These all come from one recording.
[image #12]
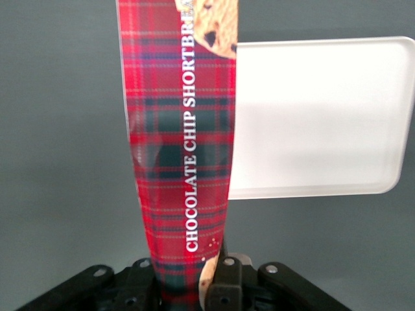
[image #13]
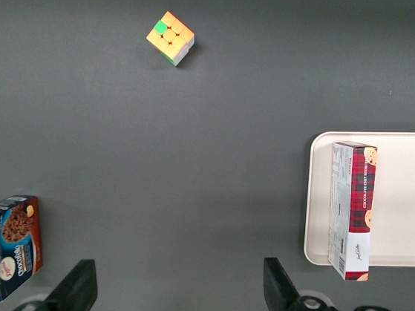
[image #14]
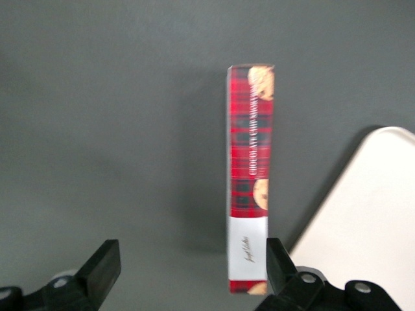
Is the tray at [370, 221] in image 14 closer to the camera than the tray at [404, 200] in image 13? Yes.
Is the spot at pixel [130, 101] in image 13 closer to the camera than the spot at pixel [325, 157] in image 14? No.
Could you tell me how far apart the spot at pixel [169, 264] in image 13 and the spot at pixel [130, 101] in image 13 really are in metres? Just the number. 0.338
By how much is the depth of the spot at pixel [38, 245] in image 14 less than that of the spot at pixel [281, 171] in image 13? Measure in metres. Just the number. 0.209
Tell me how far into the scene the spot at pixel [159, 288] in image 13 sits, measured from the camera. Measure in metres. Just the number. 0.592
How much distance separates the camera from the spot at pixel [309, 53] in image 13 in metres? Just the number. 0.540
